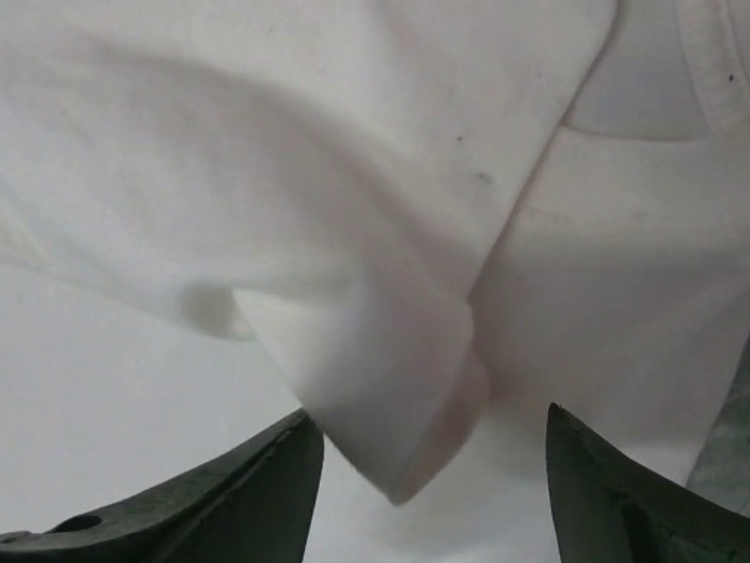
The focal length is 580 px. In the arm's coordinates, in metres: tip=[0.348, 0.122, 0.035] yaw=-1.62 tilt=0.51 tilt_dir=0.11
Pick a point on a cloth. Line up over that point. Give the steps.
Cloth: pixel (354, 187)
Going straight down, the gripper lands at: (431, 422)
Offset right in the picture ≈ -0.018 m
Offset up in the picture ≈ 0.058 m
Picture right, in the arm's axes = (cos(yaw), sin(yaw)) = (cos(-1.62), sin(-1.62)) = (-0.049, -0.999)
Picture up, in the arm's axes = (-sin(yaw), cos(yaw)) = (0.999, -0.049)
Move = offset right · picture right + offset up · picture up = -0.018 · (-0.049, -0.999) + 0.058 · (0.999, -0.049) = (0.059, 0.015) m
Target = tip + move = (0.348, 0.122) + (0.059, 0.015) = (0.407, 0.137) m
Distance to move = √(0.059² + 0.015²) = 0.061 m
Lined up before the move (within 0.02 m)? 0.061 ≥ 0.02, so no
